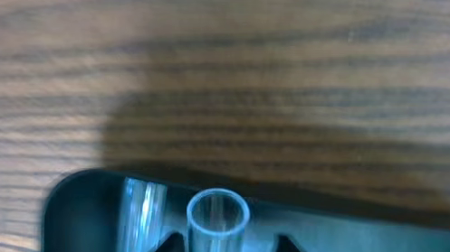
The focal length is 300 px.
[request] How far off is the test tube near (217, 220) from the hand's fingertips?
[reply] Around 0.036 meters.
